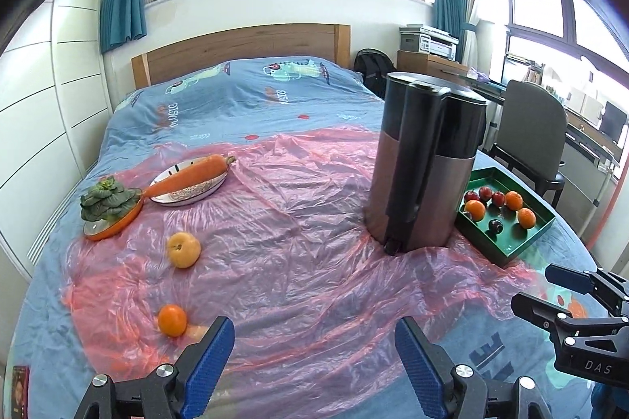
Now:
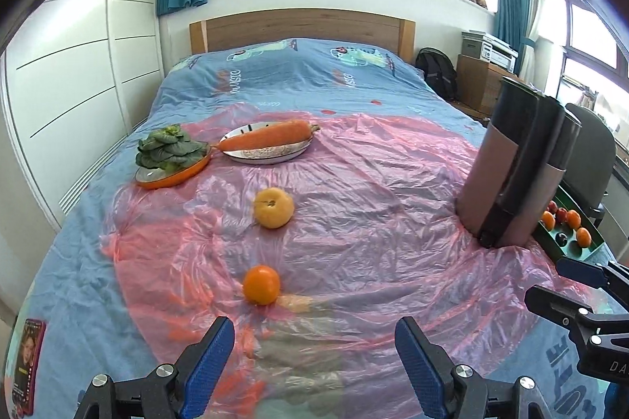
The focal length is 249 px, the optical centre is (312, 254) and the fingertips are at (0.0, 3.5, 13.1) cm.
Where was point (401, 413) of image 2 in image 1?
out of view
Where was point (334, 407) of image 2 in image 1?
out of view
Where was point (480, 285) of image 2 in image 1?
[377, 297]
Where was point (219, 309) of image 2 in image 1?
[143, 342]
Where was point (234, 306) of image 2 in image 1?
[155, 339]
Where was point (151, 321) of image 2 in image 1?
[99, 357]
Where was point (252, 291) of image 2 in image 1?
[164, 326]
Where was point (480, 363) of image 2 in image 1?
[375, 377]
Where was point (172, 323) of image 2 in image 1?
[112, 357]
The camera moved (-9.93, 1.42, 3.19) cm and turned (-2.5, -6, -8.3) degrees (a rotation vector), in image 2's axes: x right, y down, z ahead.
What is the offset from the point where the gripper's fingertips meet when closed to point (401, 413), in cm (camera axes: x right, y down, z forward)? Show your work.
Same point in image 1: out of view, so can't triangulate
Depth by eye ~ 16.6 cm
Right of the camera ~ 7.4 cm
Down from the camera ~ 13.2 cm
Offset = (right, down, depth) - fingertips = (7.4, 13.2, 16.6) - (0.0, 3.5, 13.1) = (7.4, 9.7, 3.5) cm
Between the fingers? no
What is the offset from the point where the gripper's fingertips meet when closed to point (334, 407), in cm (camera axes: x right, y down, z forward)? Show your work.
Same point in image 1: out of view, so can't triangulate
Depth by eye ~ 17.4 cm
Right of the camera ~ 1.8 cm
Down from the camera ~ 12.4 cm
Offset = (right, down, depth) - fingertips = (1.8, 12.4, 17.4) - (0.0, 3.5, 13.1) = (1.8, 8.9, 4.3) cm
Between the fingers? no
